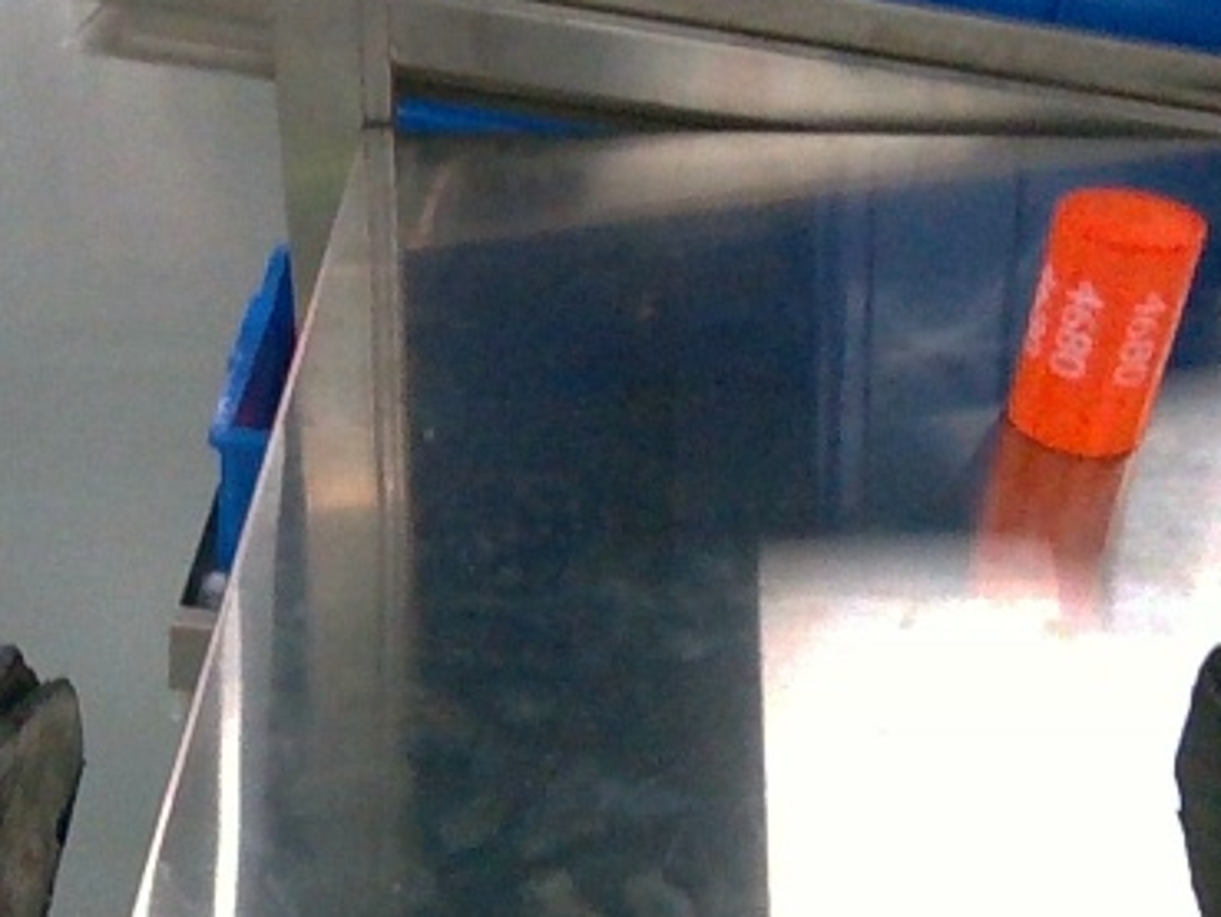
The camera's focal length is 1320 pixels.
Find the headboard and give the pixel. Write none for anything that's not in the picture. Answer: none
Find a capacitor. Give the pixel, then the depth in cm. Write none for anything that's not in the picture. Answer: (1103, 319), 43.9 cm
